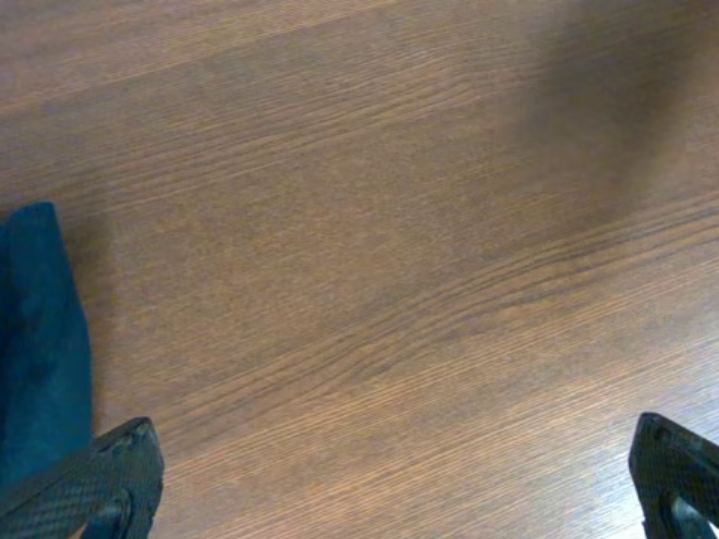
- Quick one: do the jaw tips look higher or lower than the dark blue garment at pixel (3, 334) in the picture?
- Lower
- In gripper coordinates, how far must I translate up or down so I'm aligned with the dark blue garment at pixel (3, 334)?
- Down 3.4 in
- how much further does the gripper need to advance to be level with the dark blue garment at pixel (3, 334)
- 6.6 in
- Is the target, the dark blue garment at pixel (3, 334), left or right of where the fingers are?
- Left
